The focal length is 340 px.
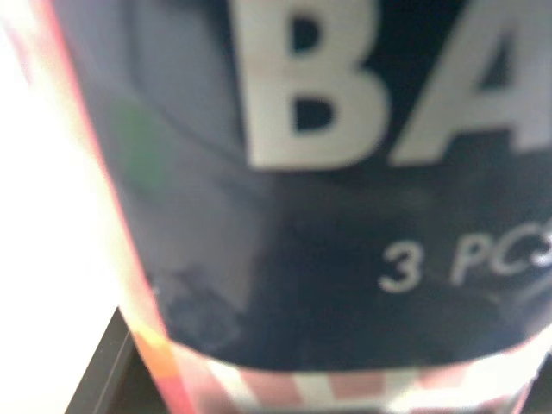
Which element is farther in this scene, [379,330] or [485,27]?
[379,330]

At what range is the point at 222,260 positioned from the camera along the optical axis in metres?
0.061

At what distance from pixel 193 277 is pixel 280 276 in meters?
0.017

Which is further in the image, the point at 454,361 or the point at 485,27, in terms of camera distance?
the point at 454,361

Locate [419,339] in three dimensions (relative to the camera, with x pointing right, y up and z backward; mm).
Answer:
(27, -25, -63)

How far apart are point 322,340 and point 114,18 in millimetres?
64

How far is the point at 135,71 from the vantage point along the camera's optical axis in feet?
0.162

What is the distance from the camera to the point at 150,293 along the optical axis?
72 millimetres

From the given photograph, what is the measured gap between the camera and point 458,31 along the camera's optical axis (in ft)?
0.141

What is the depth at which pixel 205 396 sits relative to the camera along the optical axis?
0.269 feet

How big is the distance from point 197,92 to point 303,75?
0.051 feet

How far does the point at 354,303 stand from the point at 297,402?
3.2 centimetres

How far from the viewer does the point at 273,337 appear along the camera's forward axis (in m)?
0.068

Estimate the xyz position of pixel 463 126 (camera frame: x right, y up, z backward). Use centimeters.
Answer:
(2.6, 1.1, -4.8)

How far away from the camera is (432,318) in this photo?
0.061 m

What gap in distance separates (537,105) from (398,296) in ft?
0.118

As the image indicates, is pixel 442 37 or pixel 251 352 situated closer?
pixel 442 37

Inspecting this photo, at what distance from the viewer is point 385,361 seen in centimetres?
6.6

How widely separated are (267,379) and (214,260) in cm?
3.2

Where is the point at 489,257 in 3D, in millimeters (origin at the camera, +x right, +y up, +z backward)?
(35, -8, -55)

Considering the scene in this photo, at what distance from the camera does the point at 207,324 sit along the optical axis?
7.0 cm
